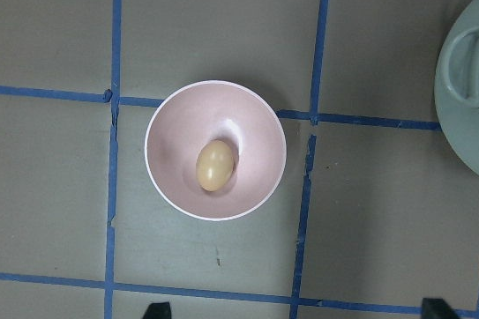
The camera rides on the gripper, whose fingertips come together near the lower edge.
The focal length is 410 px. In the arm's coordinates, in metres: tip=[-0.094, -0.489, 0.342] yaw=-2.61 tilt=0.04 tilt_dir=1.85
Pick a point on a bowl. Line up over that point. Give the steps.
Bowl: at (207, 111)
Going straight down, the gripper lands at: (275, 181)
Gap right in the image ~ -0.078 m
Gap up in the image ~ 0.075 m
Image right, in the arm's axes = (cos(yaw), sin(yaw)) = (cos(-2.61), sin(-2.61)) = (-0.862, -0.507)
Image up, in the arm's axes = (-sin(yaw), cos(yaw)) = (0.507, -0.862)
Move = gap right * image right + gap up * image up = -0.078 * (-0.862, -0.507) + 0.075 * (0.507, -0.862) = (0.105, -0.025) m
Goal = tip + move = (-0.094, -0.489) + (0.105, -0.025) = (0.011, -0.514) m
Distance to move = sqrt(0.105**2 + (-0.025)**2) = 0.108 m
Already lined up (within 0.02 m)? 0.108 >= 0.02, so no
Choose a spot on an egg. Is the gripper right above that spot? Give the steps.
Egg: at (215, 161)
Going straight down, the gripper lands at: (275, 181)
Gap right in the image ~ -0.067 m
Gap up in the image ~ 0.018 m
Image right, in the arm's axes = (cos(yaw), sin(yaw)) = (cos(-2.61), sin(-2.61)) = (-0.862, -0.507)
Image up, in the arm's axes = (-sin(yaw), cos(yaw)) = (0.507, -0.862)
Move = gap right * image right + gap up * image up = -0.067 * (-0.862, -0.507) + 0.018 * (0.507, -0.862) = (0.067, 0.018) m
Goal = tip + move = (-0.094, -0.489) + (0.067, 0.018) = (-0.027, -0.471) m
Distance to move = sqrt(0.067**2 + 0.018**2) = 0.069 m
Lined up (within 0.02 m)? 0.069 >= 0.02, so no
